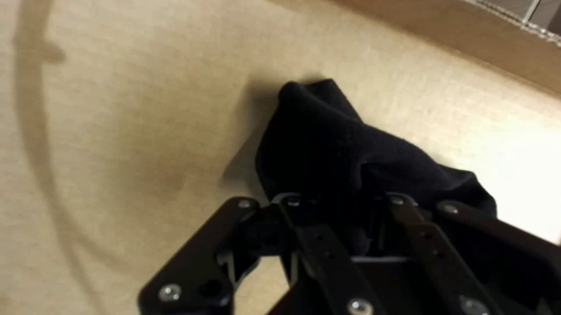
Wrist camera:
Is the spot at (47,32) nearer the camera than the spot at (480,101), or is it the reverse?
Should be the spot at (47,32).

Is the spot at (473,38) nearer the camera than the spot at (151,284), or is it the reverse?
Should be the spot at (151,284).

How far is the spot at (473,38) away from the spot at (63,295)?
Estimated: 0.230 m.

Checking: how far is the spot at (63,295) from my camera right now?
Approximately 0.160 m.

